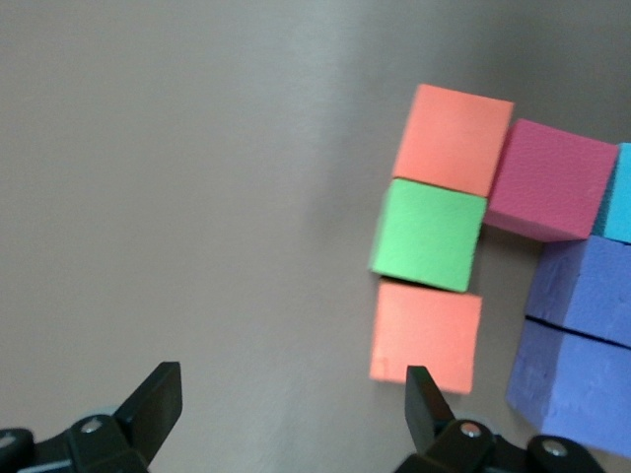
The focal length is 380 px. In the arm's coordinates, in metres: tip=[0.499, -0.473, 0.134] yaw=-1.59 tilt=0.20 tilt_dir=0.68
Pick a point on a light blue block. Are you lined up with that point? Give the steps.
Light blue block: pixel (612, 226)
Going straight down, the gripper lands at: (329, 330)
Error right in the image: about 0.179 m
Error up in the image: about 0.071 m
Image right, in the arm's axes = (cos(yaw), sin(yaw)) = (cos(-1.59), sin(-1.59)) = (-0.019, -1.000)
Image up, in the arm's axes = (-sin(yaw), cos(yaw)) = (1.000, -0.019)
Move = error right * image right + error up * image up = 0.179 * (-0.019, -1.000) + 0.071 * (1.000, -0.019) = (0.068, -0.180) m
Target = tip + move = (0.499, -0.473) + (0.068, -0.180) = (0.567, -0.653) m
Length of the move = sqrt(0.068^2 + (-0.180)^2) = 0.192 m
Lined up (within 0.02 m)? 0.192 >= 0.02, so no
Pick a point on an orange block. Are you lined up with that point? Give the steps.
Orange block: pixel (455, 133)
Going straight down, the gripper lands at: (329, 330)
Error right in the image: about 0.089 m
Error up in the image: about 0.133 m
Image right, in the arm's axes = (cos(yaw), sin(yaw)) = (cos(-1.59), sin(-1.59)) = (-0.019, -1.000)
Image up, in the arm's axes = (-sin(yaw), cos(yaw)) = (1.000, -0.019)
Move = error right * image right + error up * image up = 0.089 * (-0.019, -1.000) + 0.133 * (1.000, -0.019) = (0.131, -0.092) m
Target = tip + move = (0.499, -0.473) + (0.131, -0.092) = (0.630, -0.565) m
Length of the move = sqrt(0.131^2 + (-0.092)^2) = 0.160 m
Lined up (within 0.02 m)? 0.160 >= 0.02, so no
